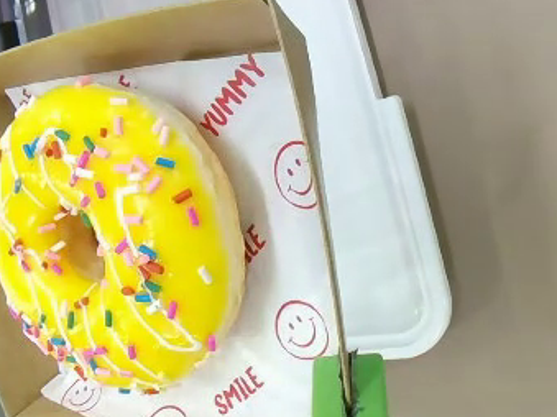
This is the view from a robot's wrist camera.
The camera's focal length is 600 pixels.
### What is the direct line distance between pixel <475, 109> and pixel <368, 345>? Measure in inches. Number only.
7.4

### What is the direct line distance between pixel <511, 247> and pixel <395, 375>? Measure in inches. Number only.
5.6

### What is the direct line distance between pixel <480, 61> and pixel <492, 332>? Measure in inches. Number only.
7.4

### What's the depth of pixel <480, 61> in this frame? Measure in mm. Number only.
358

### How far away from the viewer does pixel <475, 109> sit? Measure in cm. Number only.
36.7

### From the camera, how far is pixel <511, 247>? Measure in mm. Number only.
375

